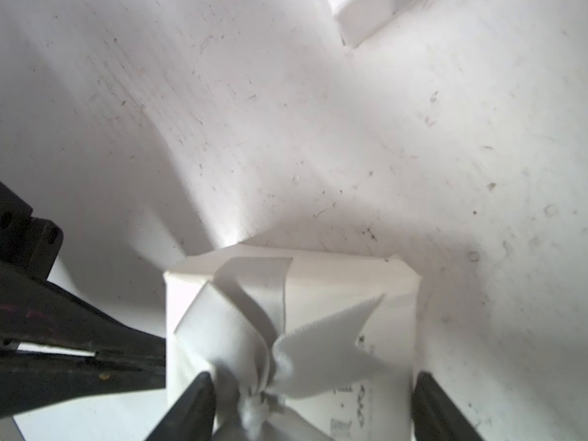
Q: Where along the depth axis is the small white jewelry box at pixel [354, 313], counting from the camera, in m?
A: 0.093
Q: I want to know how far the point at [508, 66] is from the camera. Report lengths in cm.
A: 10.7
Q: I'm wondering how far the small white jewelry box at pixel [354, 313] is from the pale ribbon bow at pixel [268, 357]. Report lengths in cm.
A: 2.6
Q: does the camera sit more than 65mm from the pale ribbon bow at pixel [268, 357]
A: yes
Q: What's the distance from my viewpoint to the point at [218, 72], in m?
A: 0.143
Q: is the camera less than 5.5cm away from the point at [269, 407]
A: no
